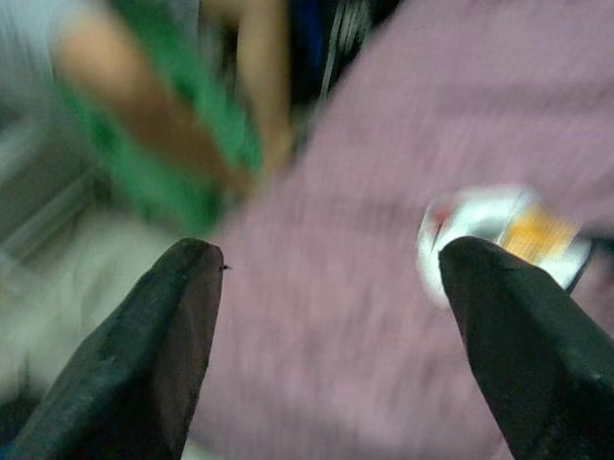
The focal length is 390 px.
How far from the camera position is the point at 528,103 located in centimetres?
34.6

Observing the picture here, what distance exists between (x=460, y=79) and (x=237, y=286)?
317 millimetres

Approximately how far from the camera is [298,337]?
0.837 ft

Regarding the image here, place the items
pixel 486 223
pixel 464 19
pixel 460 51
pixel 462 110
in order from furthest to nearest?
pixel 464 19, pixel 460 51, pixel 462 110, pixel 486 223

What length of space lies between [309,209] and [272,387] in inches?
6.45

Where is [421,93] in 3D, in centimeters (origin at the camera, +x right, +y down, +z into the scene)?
(12.3, -14.3, 42.4)

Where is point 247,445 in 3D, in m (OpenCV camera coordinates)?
(-0.035, 0.125, 0.222)

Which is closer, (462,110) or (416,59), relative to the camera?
(462,110)

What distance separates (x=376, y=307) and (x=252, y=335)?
0.288ft

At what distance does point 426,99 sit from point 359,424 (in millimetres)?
330

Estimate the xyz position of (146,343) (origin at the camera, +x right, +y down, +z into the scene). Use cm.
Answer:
(-2.5, 1.8, 6.0)

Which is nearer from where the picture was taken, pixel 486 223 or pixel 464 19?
pixel 486 223

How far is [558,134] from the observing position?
0.31 m

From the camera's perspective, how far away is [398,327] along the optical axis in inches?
9.30

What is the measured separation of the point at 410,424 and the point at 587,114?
0.28 m

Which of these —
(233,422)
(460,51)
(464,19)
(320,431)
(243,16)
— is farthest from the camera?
(243,16)

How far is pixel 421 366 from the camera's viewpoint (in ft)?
0.69

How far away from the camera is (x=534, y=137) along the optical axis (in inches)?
12.37

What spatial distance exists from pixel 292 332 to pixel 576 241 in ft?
0.60

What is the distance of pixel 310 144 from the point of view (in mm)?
444

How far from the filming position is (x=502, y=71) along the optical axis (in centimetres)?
40.0

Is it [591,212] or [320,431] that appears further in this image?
[591,212]

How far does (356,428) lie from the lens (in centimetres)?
19.8
